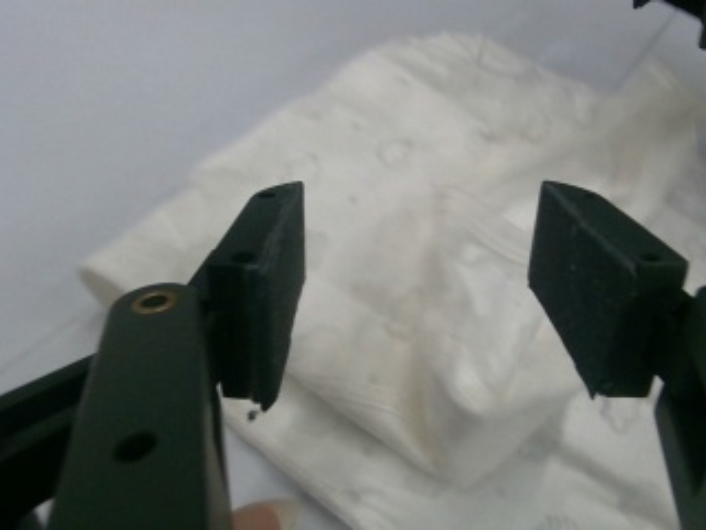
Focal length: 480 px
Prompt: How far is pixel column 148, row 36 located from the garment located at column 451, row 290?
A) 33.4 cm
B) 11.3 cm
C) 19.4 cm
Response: C)

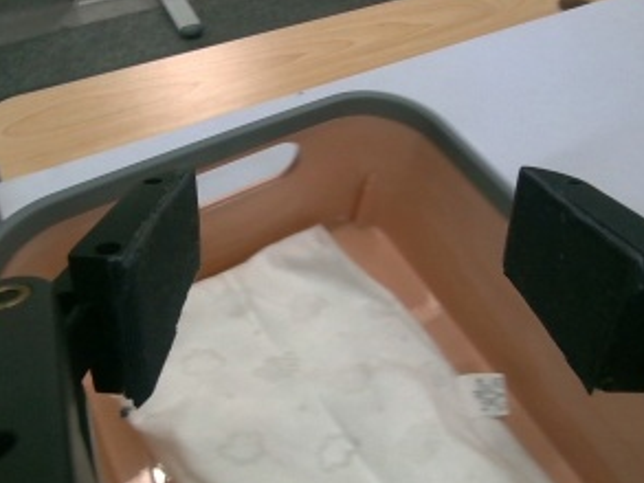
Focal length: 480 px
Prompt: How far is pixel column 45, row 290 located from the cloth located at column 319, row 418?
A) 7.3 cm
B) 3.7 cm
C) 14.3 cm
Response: C)

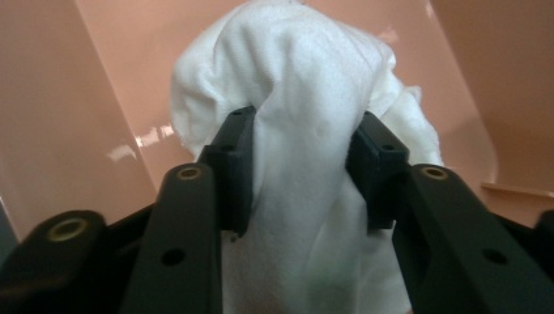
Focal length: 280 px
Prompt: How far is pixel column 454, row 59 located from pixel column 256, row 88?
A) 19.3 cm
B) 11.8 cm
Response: B)

